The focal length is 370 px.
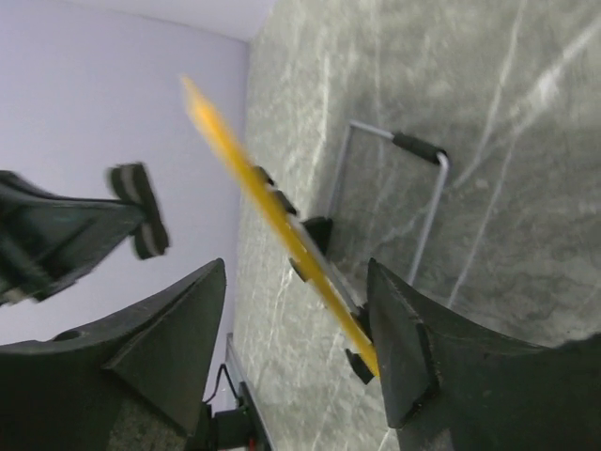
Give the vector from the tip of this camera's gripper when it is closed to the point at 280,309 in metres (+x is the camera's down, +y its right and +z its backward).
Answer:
(0.107, -0.036, -0.393)

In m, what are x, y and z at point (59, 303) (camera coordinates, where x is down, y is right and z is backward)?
(0.171, -0.536, -0.787)

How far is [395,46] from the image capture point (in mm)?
289

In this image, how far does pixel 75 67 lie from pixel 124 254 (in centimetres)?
40.1

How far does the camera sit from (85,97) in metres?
0.761

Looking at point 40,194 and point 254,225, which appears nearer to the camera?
point 40,194

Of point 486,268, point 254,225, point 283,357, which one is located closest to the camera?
point 486,268

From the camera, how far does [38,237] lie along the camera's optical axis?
26.5cm

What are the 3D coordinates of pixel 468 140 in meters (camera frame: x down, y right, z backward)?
(-0.049, 0.094, -0.216)

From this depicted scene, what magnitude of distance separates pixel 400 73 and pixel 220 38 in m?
0.689

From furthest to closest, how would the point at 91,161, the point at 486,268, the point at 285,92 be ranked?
the point at 91,161, the point at 285,92, the point at 486,268

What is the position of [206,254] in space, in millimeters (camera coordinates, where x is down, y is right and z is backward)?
(72, -241, -873)

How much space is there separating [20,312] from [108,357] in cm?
91.8

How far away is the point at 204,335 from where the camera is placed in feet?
0.388

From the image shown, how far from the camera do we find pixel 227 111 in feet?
2.802

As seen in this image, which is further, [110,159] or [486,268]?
[110,159]

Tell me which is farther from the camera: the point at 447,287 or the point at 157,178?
the point at 157,178

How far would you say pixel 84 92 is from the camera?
759 mm

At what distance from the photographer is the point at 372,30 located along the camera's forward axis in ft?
1.061

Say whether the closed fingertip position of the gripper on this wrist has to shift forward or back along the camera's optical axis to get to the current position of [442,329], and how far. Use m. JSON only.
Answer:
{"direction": "back", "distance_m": 0.070}

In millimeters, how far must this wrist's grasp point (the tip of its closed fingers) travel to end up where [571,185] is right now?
125

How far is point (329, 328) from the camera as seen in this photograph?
1.256ft

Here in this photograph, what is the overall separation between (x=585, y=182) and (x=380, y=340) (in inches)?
4.50

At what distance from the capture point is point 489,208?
0.199 meters

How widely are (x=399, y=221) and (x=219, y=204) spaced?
0.657 metres

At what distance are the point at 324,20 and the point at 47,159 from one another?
0.650 m

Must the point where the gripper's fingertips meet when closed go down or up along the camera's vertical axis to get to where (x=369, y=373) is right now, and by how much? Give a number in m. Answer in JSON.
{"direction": "down", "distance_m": 0.090}
